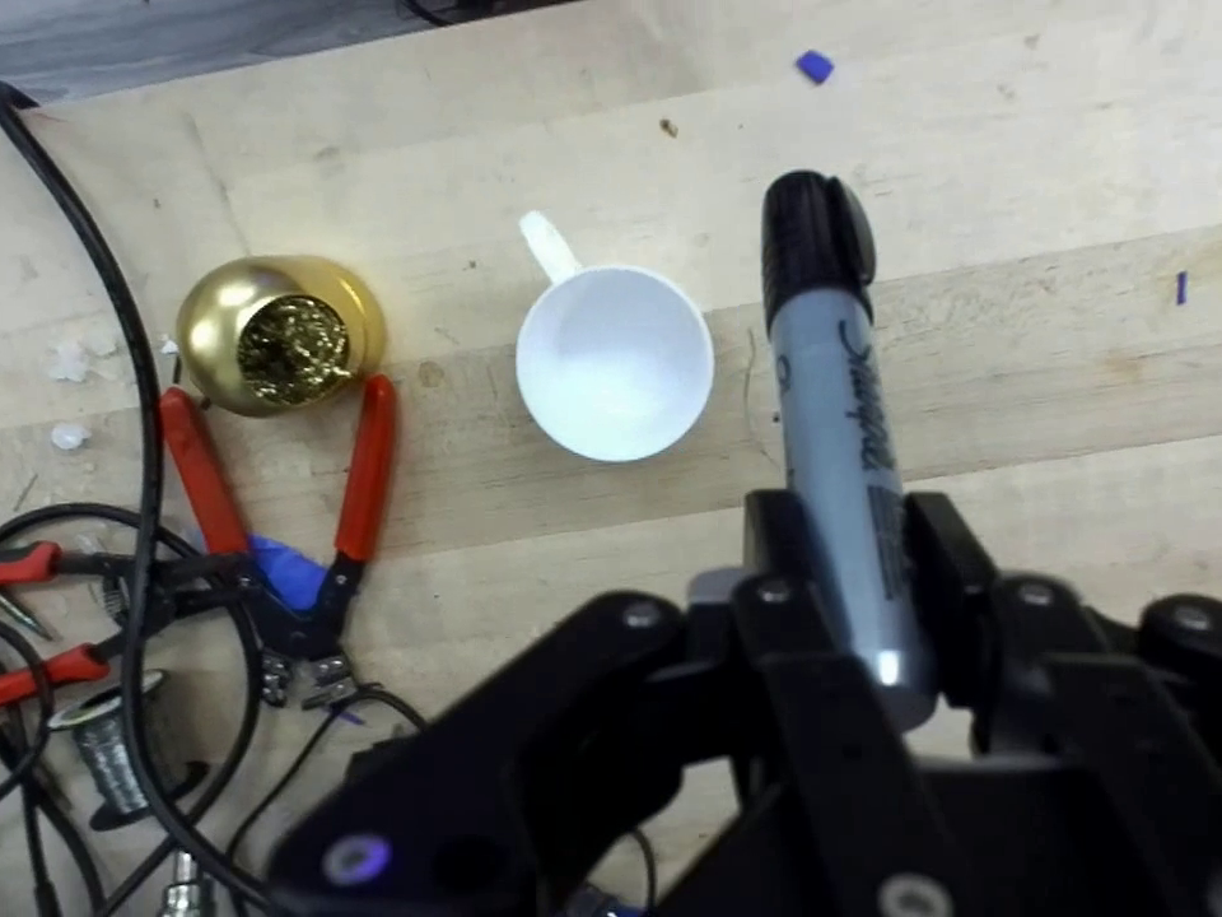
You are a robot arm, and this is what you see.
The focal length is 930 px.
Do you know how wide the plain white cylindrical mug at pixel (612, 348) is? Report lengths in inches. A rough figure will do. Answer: Approximately 3 in.
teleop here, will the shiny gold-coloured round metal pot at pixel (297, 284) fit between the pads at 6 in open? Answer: Yep.
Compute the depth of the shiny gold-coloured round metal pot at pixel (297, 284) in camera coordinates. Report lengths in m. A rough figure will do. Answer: Approximately 0.37 m.
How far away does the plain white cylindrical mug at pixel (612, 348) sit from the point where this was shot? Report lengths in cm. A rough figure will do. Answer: Approximately 36 cm.
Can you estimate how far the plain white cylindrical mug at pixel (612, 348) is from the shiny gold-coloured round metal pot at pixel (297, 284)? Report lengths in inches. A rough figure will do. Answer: Approximately 5 in.
